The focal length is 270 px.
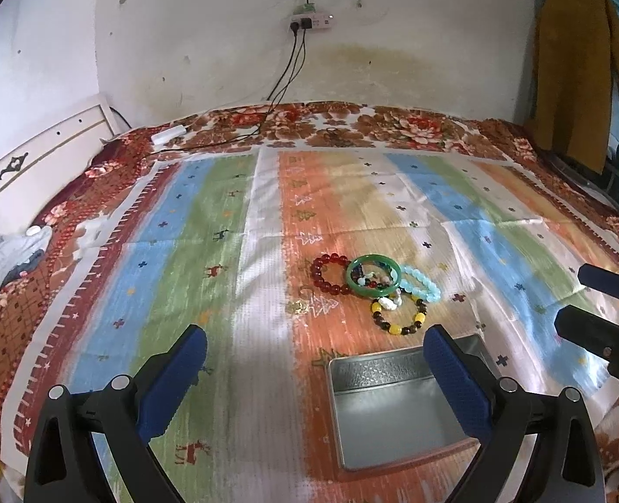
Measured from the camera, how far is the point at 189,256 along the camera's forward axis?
388 mm

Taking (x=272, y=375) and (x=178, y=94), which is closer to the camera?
(x=272, y=375)

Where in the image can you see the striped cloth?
[205, 236]

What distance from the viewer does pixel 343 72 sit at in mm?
914

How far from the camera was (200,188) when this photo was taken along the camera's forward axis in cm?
57.5

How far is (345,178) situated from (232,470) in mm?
584

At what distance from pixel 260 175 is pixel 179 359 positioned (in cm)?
58.2

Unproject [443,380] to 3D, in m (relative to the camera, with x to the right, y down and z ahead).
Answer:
(0.051, 0.050, 0.085)

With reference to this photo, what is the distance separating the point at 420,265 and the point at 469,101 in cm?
111.6

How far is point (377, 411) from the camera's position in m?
0.214

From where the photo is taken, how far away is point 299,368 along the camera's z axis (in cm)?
25.3

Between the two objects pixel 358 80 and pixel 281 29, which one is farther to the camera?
pixel 358 80

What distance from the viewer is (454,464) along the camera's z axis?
0.156m

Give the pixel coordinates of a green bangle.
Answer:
(373, 277)

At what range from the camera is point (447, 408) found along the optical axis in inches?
8.08

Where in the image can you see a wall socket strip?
[320,22]

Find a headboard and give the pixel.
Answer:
(35, 162)

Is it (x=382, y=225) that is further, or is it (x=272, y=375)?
(x=382, y=225)

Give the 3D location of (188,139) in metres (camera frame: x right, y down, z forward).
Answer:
(-0.444, -0.409, 0.849)

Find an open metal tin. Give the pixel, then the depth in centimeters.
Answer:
[391, 407], 21.6 centimeters

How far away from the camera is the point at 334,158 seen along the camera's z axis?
706 mm

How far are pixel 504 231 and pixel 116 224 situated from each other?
0.820 metres

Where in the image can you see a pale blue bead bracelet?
(421,283)
